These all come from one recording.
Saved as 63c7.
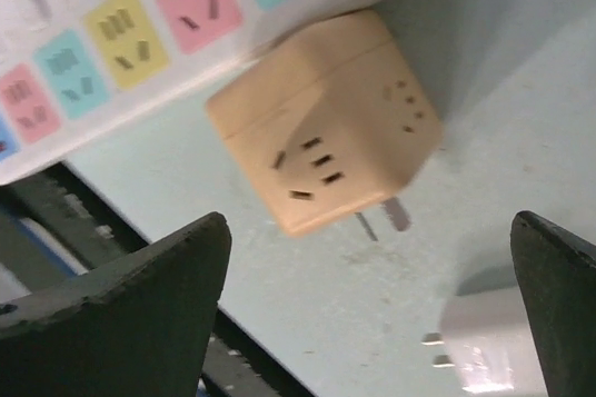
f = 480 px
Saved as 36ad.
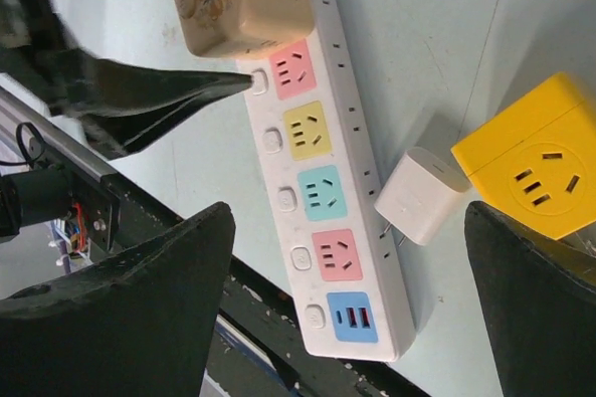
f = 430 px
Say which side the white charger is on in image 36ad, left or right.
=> Right
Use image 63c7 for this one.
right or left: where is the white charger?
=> Right
